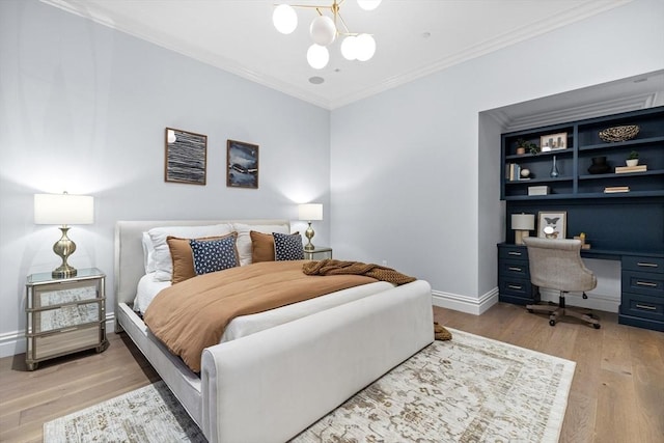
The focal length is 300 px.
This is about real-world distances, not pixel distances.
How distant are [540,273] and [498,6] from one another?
104 inches

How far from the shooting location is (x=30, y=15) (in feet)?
8.05

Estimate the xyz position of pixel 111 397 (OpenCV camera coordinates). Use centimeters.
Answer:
(-137, 110, 188)

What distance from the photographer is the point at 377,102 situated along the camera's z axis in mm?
4395

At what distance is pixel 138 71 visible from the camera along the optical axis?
302cm

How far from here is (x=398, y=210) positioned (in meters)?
4.16

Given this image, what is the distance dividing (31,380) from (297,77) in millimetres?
4008

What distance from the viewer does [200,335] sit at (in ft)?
5.06

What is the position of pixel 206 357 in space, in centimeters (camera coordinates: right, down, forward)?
(-54, 59, 130)

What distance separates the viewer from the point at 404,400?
1833mm

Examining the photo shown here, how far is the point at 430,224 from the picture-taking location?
3857 mm

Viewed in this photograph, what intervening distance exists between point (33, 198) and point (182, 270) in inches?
53.2

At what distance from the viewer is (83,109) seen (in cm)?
271

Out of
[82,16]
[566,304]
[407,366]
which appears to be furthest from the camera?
[566,304]

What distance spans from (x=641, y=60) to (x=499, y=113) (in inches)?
49.4

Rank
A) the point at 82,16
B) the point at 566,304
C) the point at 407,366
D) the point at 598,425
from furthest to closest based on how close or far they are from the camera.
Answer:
the point at 566,304 > the point at 82,16 > the point at 407,366 > the point at 598,425

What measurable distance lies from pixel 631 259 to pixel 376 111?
11.1 ft

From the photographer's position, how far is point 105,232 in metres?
2.86

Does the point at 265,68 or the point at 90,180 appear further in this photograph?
the point at 265,68

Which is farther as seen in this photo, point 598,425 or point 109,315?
point 109,315

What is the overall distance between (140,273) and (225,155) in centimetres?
164

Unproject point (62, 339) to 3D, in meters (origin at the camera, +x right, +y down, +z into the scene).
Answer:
(-2.07, 0.91, 2.32)

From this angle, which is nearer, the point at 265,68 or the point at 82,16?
the point at 82,16
